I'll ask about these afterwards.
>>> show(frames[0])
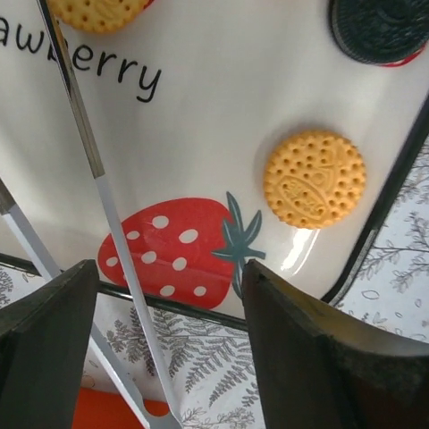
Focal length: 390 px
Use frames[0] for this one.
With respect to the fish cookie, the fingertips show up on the left side of the frame.
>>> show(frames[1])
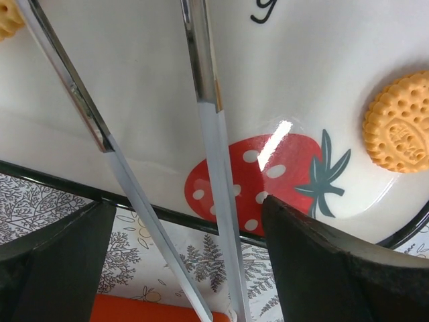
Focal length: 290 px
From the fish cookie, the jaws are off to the left as seen in the photo.
